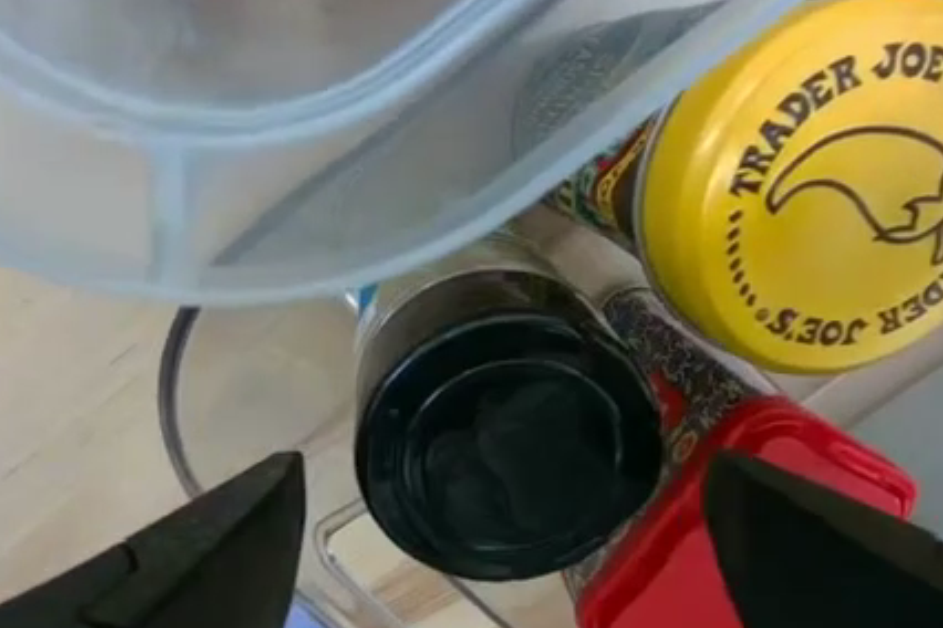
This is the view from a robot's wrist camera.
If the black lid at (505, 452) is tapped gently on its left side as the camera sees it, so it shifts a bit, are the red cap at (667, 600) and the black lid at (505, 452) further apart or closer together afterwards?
Closer together.
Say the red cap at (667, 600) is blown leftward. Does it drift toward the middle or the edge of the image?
The middle.
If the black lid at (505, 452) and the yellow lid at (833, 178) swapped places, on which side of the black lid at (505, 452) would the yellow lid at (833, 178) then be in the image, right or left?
Left.
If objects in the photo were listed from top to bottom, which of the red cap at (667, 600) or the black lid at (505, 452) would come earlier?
The black lid.
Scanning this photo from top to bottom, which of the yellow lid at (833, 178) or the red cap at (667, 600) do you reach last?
The red cap.
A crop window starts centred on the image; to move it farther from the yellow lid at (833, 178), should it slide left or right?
Left.
